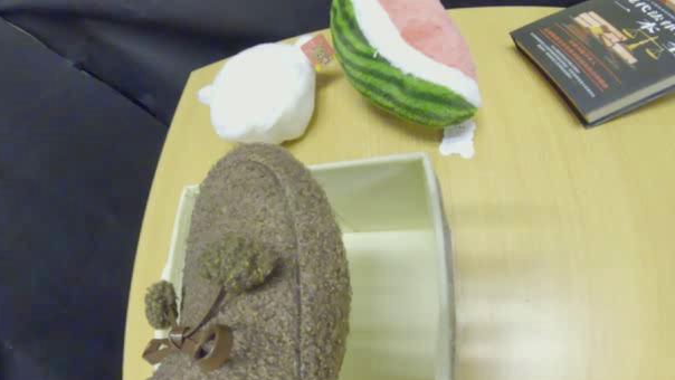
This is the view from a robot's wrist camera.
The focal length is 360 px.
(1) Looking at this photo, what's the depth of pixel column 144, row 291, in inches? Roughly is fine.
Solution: 18
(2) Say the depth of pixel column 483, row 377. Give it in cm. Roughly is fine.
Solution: 27
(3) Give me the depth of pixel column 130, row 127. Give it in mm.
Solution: 836
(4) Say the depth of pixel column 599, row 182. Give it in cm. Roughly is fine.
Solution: 31
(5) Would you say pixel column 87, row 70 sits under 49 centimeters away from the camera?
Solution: nope
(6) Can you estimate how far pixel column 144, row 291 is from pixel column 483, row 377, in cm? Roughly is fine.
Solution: 47
